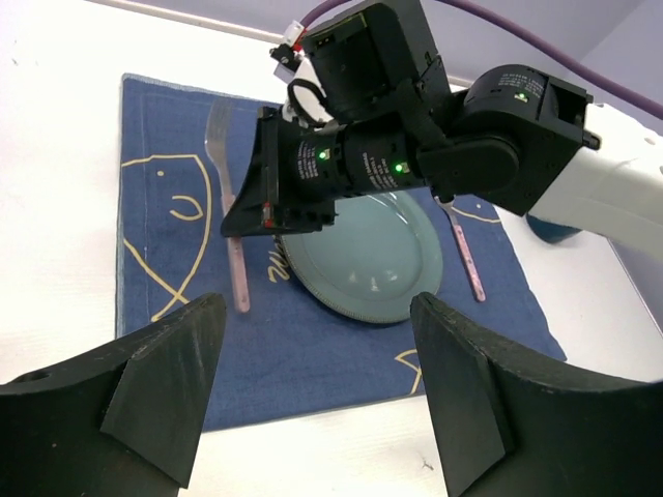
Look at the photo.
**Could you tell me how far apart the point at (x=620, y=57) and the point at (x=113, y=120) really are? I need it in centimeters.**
approx. 90.5 cm

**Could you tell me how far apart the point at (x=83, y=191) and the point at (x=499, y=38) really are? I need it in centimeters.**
approx. 75.2 cm

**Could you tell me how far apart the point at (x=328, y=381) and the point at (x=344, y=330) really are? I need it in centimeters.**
approx. 5.8 cm

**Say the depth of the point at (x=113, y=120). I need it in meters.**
approx. 0.456 m

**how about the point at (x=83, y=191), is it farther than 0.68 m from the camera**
nope

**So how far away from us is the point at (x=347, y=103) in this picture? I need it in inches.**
approx. 9.9 in

